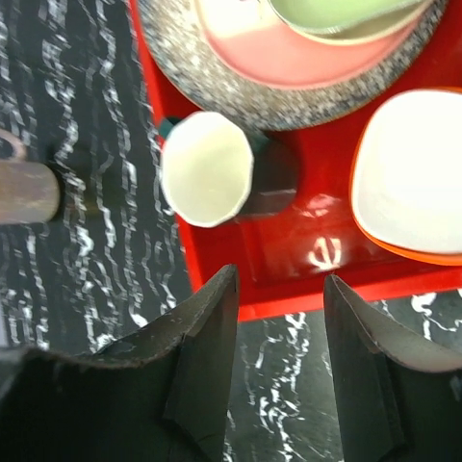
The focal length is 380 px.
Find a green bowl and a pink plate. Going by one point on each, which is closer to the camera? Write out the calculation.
Green bowl: pixel (311, 16), depth ≈ 29.0 cm
Pink plate: pixel (246, 36), depth ≈ 32.6 cm
Comparison: 29.0 < 32.6
Closer: green bowl
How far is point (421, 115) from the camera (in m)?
0.236
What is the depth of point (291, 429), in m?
0.396
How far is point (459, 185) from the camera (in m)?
0.244
